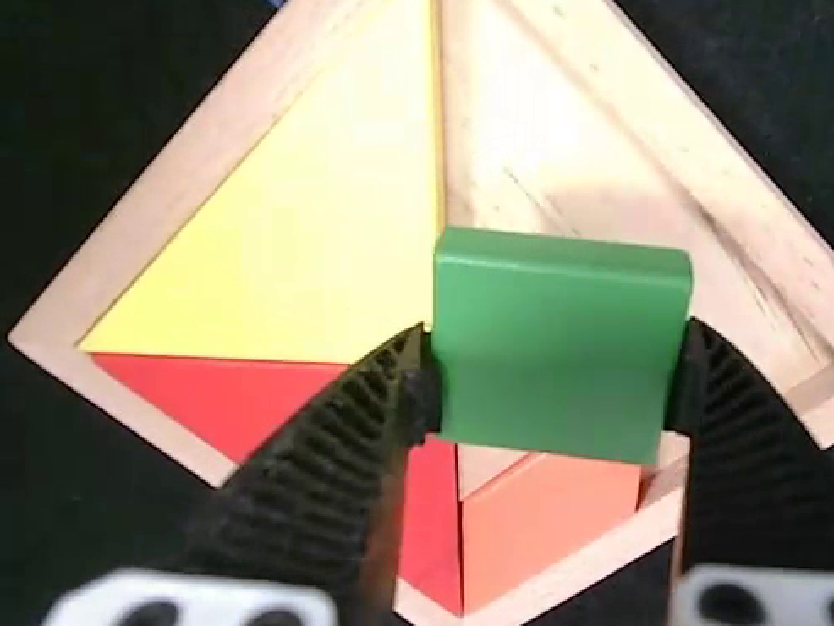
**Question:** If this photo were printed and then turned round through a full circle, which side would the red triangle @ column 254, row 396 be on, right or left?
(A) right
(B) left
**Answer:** (B)

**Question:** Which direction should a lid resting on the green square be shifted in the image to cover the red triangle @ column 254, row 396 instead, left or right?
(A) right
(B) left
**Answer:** (B)

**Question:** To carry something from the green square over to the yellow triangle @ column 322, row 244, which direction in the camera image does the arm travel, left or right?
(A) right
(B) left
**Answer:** (B)

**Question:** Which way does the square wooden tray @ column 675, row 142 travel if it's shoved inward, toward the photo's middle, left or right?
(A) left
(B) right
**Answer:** (A)

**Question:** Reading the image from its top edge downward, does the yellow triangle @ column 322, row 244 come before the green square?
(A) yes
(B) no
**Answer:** (A)

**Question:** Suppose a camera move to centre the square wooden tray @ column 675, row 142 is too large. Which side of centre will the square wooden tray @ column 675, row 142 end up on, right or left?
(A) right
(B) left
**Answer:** (B)

